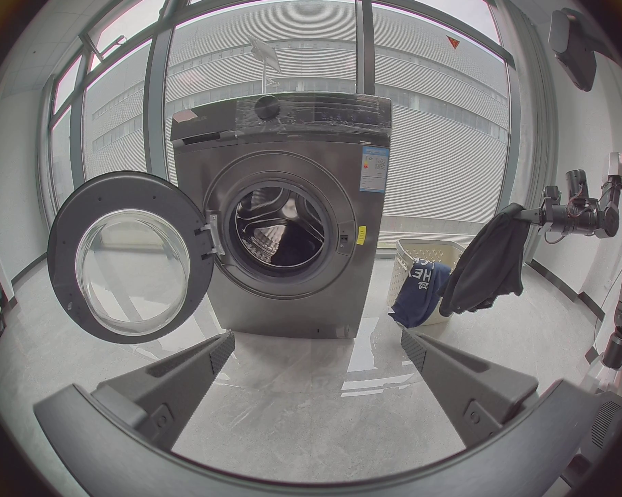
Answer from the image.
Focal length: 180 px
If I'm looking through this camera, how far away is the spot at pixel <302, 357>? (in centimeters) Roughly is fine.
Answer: 63
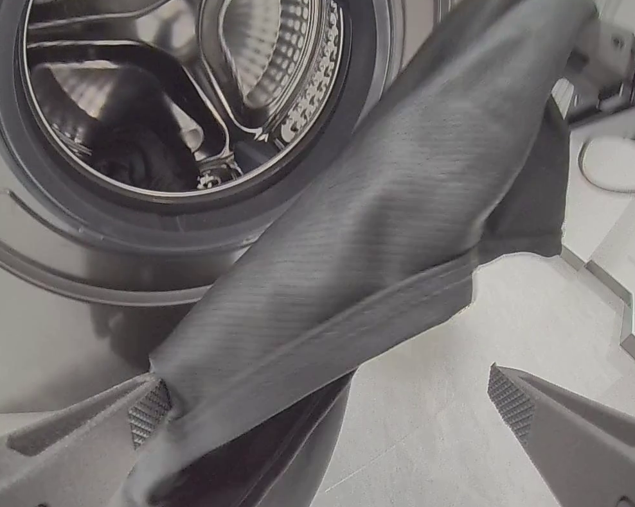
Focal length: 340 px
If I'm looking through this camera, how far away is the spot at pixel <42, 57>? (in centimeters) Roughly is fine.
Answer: 33
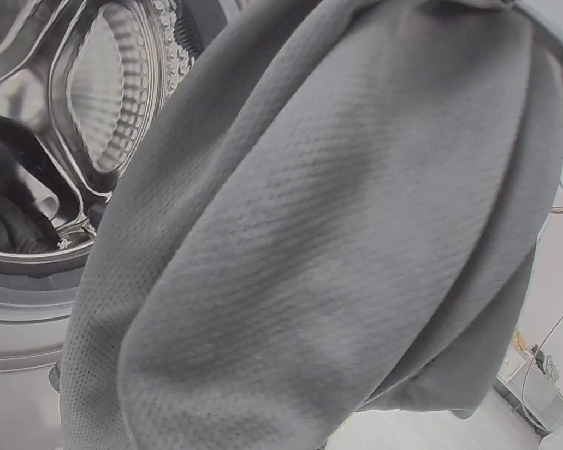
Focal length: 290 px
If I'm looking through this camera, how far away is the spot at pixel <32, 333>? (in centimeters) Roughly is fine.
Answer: 17
